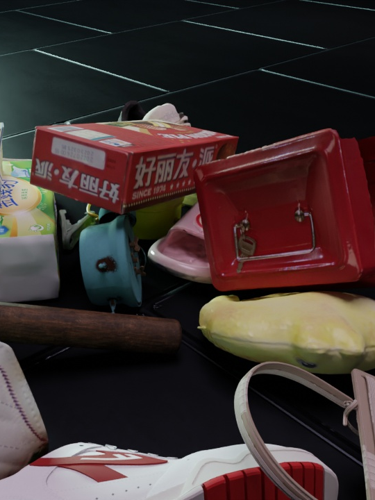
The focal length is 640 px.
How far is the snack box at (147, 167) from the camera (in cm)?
67.3
